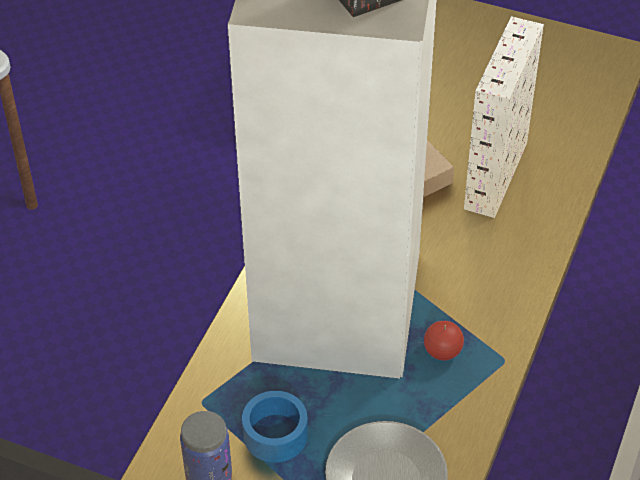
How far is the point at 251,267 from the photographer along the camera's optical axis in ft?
7.066

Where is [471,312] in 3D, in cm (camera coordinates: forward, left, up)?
(239.3, -24.9, -11.9)

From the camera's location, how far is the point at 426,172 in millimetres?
2547

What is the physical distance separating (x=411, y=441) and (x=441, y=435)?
0.177ft

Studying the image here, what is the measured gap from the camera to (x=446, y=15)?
2889 mm

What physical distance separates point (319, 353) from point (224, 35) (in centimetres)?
184.1

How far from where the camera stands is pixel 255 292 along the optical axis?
2.197 meters

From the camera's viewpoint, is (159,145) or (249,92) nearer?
(249,92)

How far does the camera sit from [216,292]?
11.028 feet

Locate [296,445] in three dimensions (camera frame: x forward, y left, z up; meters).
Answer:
(2.192, 0.035, -0.309)

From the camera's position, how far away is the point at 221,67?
12.700ft

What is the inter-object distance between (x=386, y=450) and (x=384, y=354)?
0.495 feet

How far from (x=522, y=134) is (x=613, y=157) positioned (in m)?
1.139

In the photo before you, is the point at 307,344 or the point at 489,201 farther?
the point at 489,201

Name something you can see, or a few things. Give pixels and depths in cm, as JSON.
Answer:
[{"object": "box", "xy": [502, 116], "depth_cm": 235.1}]

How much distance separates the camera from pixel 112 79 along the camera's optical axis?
12.608ft

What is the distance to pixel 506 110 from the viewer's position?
2.338 metres

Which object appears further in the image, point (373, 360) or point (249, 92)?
point (373, 360)
